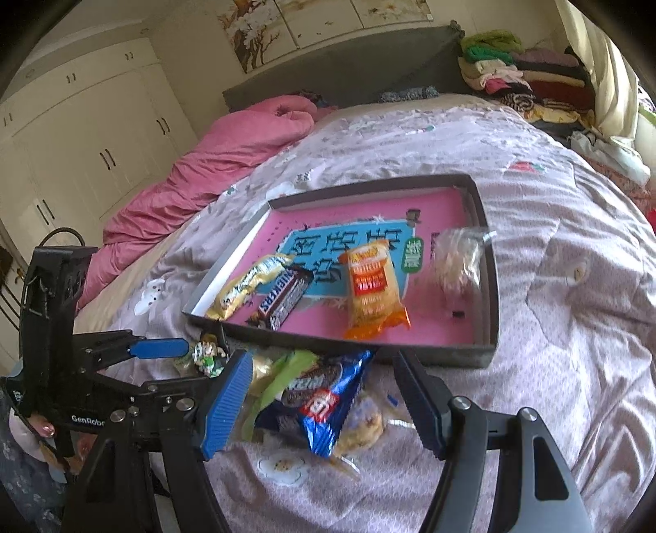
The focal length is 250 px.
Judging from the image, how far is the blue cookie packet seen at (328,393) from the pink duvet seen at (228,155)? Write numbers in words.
Eighty-two centimetres.
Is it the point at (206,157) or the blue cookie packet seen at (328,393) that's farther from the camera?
The point at (206,157).
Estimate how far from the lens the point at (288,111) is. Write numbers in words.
One hundred seven centimetres.
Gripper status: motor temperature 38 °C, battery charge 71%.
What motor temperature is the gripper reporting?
The gripper reports a motor temperature of 38 °C.
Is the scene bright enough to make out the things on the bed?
Yes, the bed is well lit and the items on it are easy to make out.
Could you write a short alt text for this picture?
A black gripper reaches towards snack packets in and around a tray on a bed, with a pile of folded fabrics behind.
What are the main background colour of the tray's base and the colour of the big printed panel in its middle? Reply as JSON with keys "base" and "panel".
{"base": "pink", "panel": "blue"}
